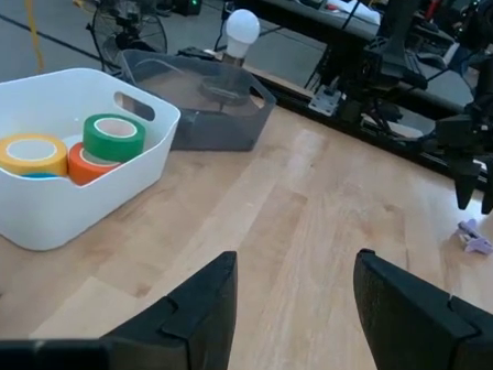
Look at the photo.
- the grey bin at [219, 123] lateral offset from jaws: 6.5 cm to the left
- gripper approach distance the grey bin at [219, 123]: 37.9 cm
